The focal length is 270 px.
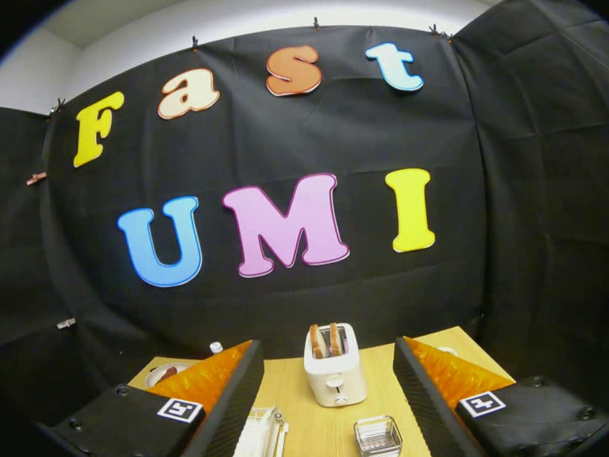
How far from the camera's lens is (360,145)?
823 millimetres

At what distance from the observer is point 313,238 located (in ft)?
2.675

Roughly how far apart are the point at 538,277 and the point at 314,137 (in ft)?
3.182

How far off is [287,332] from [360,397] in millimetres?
401

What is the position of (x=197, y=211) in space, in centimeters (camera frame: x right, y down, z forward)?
(-34.0, -6.5, 79.4)

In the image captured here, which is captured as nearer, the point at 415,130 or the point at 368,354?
the point at 368,354

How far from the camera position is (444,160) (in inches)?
33.12

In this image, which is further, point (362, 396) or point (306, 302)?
point (306, 302)

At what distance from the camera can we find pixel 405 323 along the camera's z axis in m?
0.854

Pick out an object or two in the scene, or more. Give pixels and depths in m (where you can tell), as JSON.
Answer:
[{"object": "small clear basket", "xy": [378, 438]}, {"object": "white toaster", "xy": [334, 377], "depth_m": 0.460}, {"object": "small bottle cap", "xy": [216, 347]}, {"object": "clear dish rack", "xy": [259, 443]}, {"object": "wooden table", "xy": [323, 438]}, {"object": "white bowl", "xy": [166, 374]}]

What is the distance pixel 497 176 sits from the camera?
2.617 ft

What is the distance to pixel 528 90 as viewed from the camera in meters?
0.561

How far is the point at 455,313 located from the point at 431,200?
1.704ft

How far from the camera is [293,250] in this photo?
81.2 centimetres

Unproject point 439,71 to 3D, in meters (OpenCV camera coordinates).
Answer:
(0.546, -0.775, 0.831)

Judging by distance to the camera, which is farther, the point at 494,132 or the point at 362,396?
the point at 494,132

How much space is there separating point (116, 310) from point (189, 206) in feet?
1.934

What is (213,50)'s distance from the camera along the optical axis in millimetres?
783
